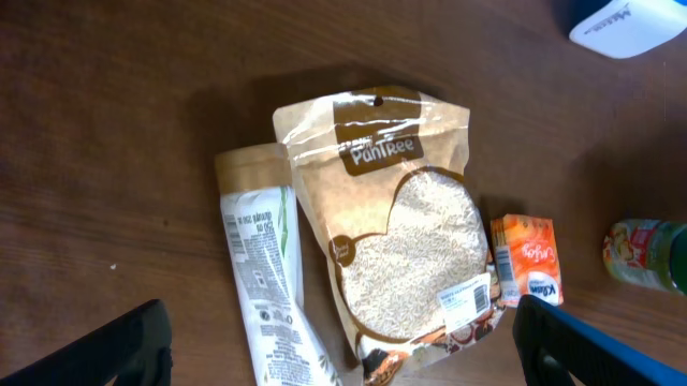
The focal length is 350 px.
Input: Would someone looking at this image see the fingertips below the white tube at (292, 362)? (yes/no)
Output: no
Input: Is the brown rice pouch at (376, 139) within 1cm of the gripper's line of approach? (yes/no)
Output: no
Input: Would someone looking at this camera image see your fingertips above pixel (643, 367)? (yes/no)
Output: yes
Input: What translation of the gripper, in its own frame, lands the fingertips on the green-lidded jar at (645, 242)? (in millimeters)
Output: right 286mm; down 112mm; forward 203mm
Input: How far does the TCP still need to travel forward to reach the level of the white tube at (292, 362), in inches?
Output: 3.4in
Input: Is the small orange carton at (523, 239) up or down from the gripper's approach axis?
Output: down
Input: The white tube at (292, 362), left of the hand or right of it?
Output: left
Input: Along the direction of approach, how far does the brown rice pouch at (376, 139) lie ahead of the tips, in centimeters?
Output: 19.2cm
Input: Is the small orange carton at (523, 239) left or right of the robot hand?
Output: right
